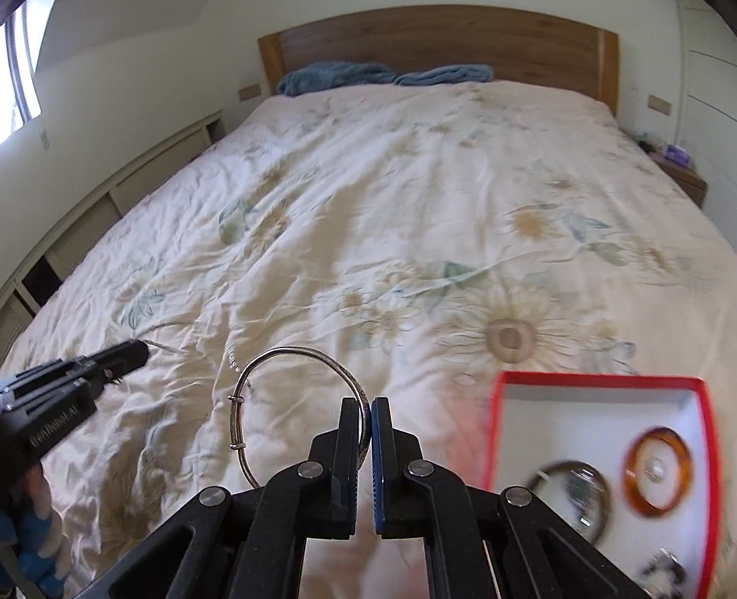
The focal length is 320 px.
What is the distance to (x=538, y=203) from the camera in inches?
15.91

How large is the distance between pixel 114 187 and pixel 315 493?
1.71 meters

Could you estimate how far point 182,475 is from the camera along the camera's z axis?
209 millimetres

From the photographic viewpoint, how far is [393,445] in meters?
0.09

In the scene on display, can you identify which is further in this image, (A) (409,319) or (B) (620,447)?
(A) (409,319)

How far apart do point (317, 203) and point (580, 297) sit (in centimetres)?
35.4

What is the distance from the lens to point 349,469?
0.08 metres

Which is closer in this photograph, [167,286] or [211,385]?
[211,385]

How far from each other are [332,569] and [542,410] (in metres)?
0.19

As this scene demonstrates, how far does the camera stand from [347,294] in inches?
12.78

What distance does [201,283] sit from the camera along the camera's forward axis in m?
0.38

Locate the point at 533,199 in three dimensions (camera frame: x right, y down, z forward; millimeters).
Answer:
(248, -155, 412)

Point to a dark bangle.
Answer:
[604,493]

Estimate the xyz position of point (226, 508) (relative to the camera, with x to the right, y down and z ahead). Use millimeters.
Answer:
(-34, 48, 57)

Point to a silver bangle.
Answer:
[254, 386]

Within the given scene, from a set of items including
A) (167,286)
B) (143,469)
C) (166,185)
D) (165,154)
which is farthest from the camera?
(165,154)

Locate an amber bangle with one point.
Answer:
(636,488)

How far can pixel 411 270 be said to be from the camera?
1.057 feet

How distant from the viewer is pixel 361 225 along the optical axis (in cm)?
40.8

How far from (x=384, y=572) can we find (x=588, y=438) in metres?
0.17
